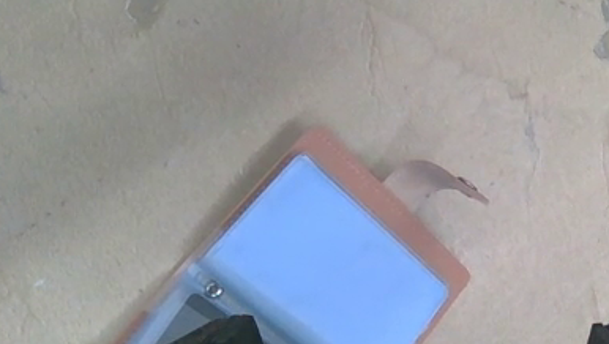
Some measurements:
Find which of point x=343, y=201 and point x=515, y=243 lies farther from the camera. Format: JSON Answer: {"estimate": "point x=515, y=243"}
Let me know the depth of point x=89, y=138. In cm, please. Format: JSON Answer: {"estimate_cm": 27.8}
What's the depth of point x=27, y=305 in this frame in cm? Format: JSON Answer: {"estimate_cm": 26.8}
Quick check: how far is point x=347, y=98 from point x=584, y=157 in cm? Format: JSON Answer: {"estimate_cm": 14.4}
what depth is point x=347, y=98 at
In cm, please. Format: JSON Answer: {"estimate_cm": 31.3}
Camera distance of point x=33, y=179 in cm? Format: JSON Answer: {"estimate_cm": 27.1}
